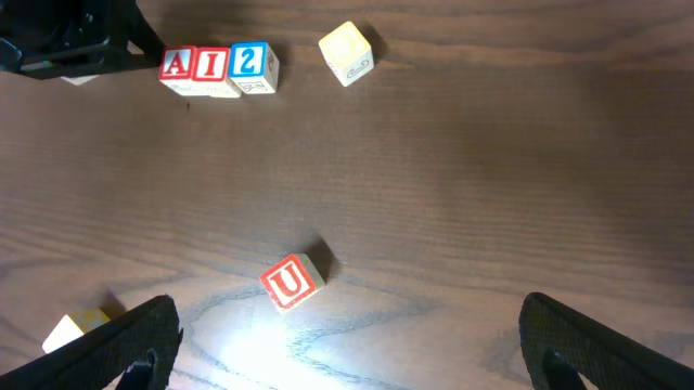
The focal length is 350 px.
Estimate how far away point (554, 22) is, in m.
0.267
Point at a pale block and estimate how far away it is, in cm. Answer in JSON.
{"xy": [254, 66], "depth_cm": 26.9}
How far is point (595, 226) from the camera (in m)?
0.240
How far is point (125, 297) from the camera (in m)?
0.292
